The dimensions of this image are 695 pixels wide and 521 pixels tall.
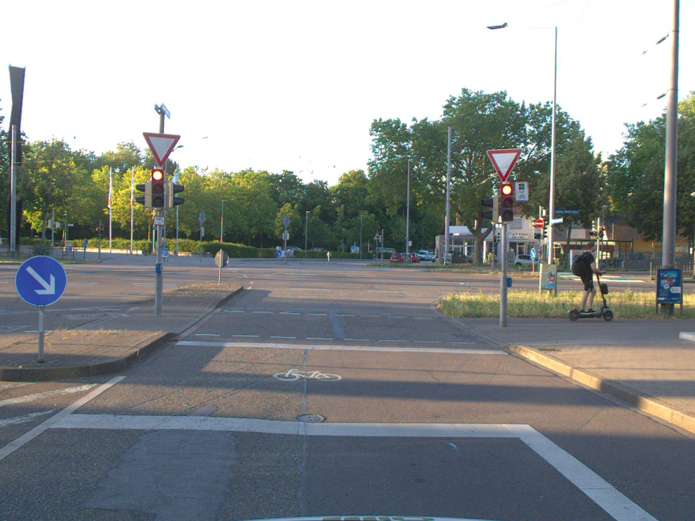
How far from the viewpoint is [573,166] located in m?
59.8

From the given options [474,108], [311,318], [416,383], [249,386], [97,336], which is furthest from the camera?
[474,108]

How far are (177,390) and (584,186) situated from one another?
59.1 metres

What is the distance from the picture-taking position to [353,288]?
1061 inches

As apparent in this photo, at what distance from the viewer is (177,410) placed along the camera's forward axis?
652 cm

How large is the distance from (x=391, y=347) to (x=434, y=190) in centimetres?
5577

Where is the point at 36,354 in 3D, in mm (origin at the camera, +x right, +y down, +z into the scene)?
(-3885, 1121, 8739)

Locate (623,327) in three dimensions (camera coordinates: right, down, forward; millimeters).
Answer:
(5932, 1366, 15120)

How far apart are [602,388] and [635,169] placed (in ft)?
217

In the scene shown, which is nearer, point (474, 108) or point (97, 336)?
point (97, 336)

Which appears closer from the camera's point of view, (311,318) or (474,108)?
(311,318)

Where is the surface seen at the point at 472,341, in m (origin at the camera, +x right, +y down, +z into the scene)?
(2.33, 1.44, 13.08)

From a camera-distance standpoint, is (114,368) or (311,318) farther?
(311,318)

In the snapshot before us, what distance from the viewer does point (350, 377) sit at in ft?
28.9

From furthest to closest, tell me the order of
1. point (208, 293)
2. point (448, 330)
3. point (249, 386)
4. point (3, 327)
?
point (208, 293)
point (448, 330)
point (3, 327)
point (249, 386)

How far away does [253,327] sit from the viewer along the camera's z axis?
1410 centimetres

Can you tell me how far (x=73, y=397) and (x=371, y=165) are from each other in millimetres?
65355

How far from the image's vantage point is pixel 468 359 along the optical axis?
10.6 meters

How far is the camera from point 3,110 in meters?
73.0

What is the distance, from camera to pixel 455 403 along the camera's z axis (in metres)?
7.42

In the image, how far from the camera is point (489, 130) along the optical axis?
68593mm

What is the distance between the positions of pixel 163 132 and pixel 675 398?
471 inches

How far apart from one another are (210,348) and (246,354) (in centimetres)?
85
